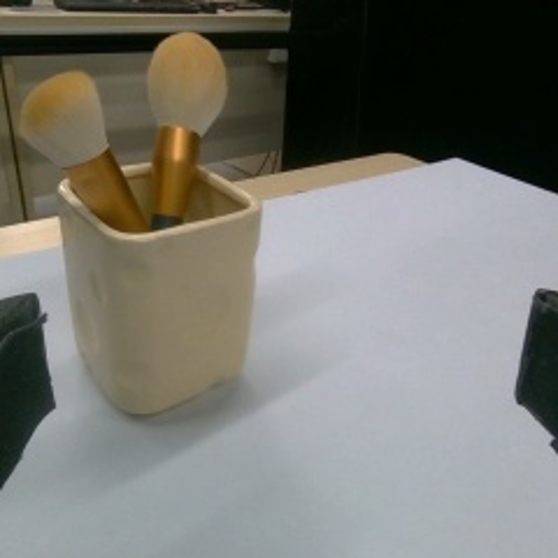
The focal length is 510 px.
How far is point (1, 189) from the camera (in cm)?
141.8
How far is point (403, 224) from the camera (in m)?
0.497
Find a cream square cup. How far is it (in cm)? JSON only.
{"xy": [161, 284], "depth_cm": 21.8}
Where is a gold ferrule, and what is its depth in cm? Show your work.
Location: (96, 180)
Edges: (89, 208), (128, 188)
Span in pixels = sqrt((128 - 89)^2 + (208 - 188)^2) = 44 px
True span: about 1.9 cm
Depth = focal length * true span / span in pixels = 510 * 1.9 / 44 = 22.0 cm
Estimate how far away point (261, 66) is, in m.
1.783
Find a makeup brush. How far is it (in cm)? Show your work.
Location: (63, 129)
Edges: (46, 79), (100, 220)
Span in pixels = sqrt((100 - 46)^2 + (220 - 79)^2) = 151 px
True span: about 6.0 cm
Depth = focal length * true span / span in pixels = 510 * 6.0 / 151 = 20.3 cm
